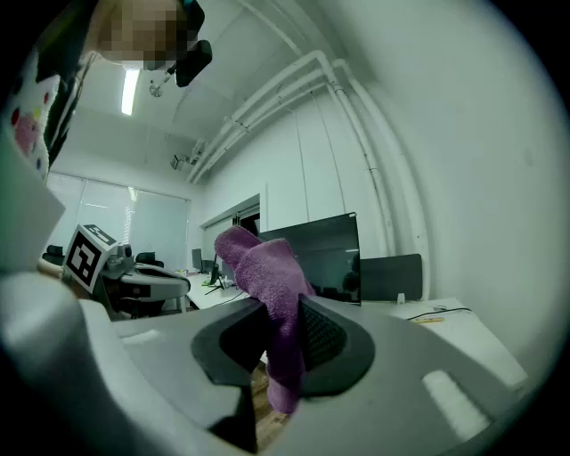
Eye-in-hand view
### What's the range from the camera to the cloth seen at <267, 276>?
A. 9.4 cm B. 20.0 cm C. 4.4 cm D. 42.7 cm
A

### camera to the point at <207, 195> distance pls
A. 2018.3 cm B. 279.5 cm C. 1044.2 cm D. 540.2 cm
B

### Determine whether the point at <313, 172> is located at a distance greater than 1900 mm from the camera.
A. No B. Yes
A

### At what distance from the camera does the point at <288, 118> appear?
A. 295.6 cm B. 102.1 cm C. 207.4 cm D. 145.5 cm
D

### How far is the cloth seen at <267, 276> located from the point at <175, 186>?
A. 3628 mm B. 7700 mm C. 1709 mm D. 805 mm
A

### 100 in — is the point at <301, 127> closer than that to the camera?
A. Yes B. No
A

